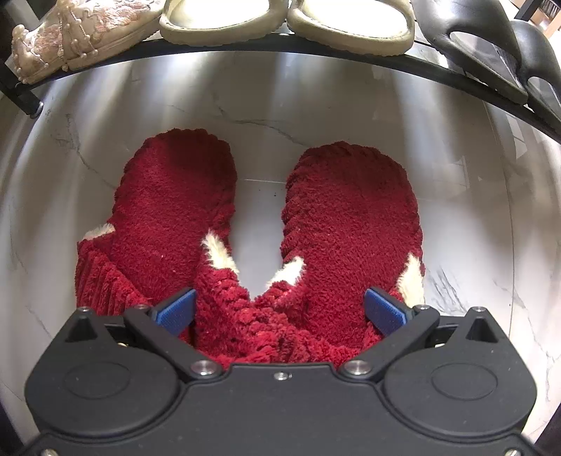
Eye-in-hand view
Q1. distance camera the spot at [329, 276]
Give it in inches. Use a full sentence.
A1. In this image, the depth of the spot at [329, 276] is roughly 5.6 inches.

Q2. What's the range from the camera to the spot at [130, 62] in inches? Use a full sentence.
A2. The distance from the camera to the spot at [130, 62] comes out to 8.5 inches.

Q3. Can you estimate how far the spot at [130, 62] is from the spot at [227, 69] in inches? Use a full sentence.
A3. The straight-line distance between the spot at [227, 69] and the spot at [130, 62] is 4.9 inches.

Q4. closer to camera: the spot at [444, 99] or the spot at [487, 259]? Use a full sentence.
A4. Between the spot at [444, 99] and the spot at [487, 259], the one that comes first in depth is the spot at [487, 259].

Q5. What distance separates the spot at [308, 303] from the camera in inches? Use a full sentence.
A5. The distance between the lens and the spot at [308, 303] is 5.4 inches.

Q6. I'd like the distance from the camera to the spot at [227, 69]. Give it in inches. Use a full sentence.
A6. The photo places the spot at [227, 69] at a depth of 8.2 inches.

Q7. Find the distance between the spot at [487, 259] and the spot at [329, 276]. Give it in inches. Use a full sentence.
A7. The estimated distance from the spot at [329, 276] to the spot at [487, 259] is 6.2 inches.

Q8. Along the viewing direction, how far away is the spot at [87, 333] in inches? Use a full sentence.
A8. From the lens, the spot at [87, 333] is about 2.7 inches away.

